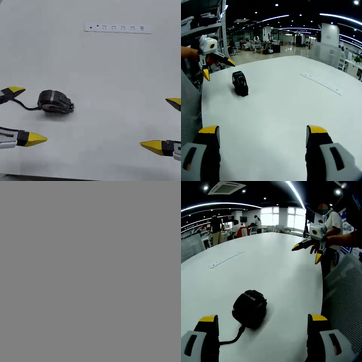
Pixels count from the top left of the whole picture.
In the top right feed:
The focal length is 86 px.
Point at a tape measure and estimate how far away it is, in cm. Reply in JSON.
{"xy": [240, 83], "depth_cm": 33.6}
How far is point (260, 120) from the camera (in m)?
0.243
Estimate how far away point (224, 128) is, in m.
0.211
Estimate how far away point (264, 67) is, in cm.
64.0
